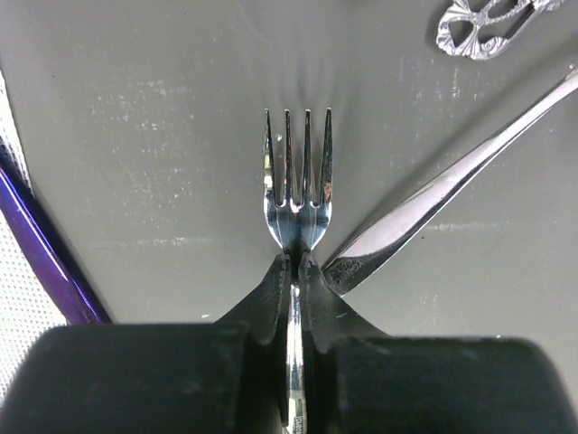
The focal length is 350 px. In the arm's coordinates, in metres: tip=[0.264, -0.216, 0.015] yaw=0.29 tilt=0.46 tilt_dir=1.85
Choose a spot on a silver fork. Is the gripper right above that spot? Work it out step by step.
Silver fork: pixel (298, 225)
Where the gripper would land: (295, 259)
Error right in the image ≈ 0.001 m
Error up in the image ≈ 0.022 m
Image right, in the arm's axes = (cos(yaw), sin(yaw)) = (cos(0.29), sin(0.29)) = (0.958, 0.286)
Image up, in the arm's axes = (-sin(yaw), cos(yaw)) = (-0.286, 0.958)
Move = error right · image right + error up · image up = 0.001 · (0.958, 0.286) + 0.022 · (-0.286, 0.958) = (-0.005, 0.021) m
Target = tip + move = (0.264, -0.216) + (-0.005, 0.021) = (0.259, -0.195) m
Distance to move = √((-0.005)² + 0.021²) = 0.022 m
Lined up (within 0.02 m)? 0.022 ≥ 0.02, so no
